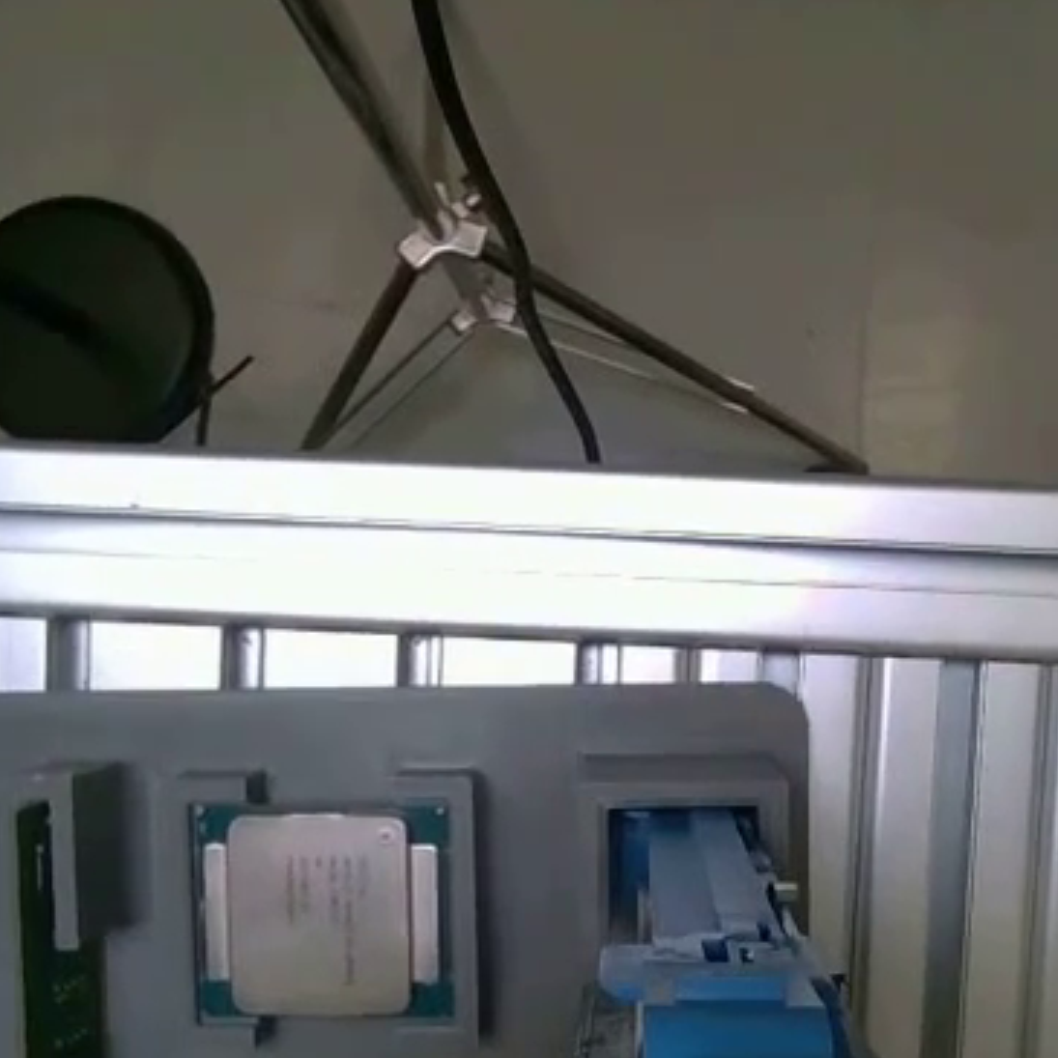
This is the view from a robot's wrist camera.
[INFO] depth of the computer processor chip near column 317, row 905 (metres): 0.232
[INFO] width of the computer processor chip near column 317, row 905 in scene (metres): 0.038
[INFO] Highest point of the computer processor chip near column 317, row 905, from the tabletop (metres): 0.023
